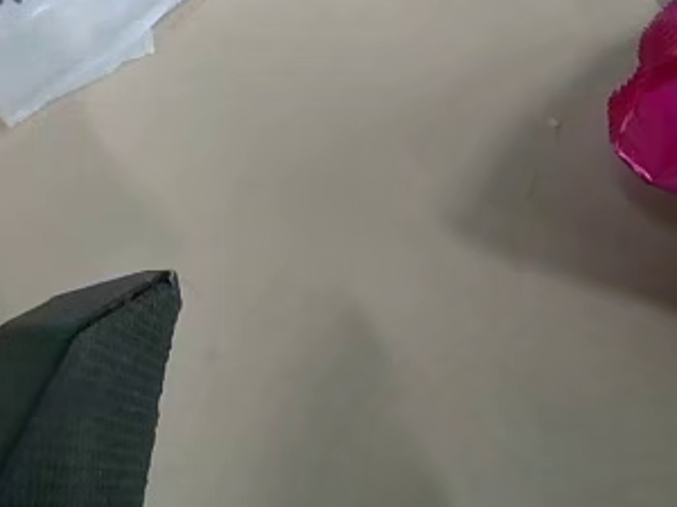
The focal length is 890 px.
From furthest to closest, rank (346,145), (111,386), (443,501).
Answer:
(346,145), (443,501), (111,386)

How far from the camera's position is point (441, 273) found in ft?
0.548

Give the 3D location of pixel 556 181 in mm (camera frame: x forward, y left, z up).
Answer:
(188, -47, 16)

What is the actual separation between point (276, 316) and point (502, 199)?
5.6 centimetres

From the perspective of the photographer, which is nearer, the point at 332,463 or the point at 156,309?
the point at 156,309

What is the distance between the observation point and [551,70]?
21.3cm

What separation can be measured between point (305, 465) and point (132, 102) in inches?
3.42

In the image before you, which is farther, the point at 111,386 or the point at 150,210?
the point at 150,210

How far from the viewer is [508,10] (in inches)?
8.95

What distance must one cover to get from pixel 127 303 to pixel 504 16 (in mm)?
164

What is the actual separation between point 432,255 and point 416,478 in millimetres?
47

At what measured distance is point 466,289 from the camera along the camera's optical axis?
16.5 cm

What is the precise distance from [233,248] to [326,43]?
0.217 ft

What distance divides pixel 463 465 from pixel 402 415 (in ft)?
0.042

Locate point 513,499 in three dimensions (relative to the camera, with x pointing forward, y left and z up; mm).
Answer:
(137, -27, -38)

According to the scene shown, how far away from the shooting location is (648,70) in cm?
17.6

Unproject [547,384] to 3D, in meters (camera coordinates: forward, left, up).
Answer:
(0.152, -0.036, -0.023)

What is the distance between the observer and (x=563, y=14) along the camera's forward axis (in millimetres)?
229

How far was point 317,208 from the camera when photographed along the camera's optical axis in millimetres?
174

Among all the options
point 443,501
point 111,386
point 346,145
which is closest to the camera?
point 111,386

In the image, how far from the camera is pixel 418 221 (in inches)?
6.91

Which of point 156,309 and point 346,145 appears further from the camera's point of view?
point 346,145

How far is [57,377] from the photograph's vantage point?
0.235 feet
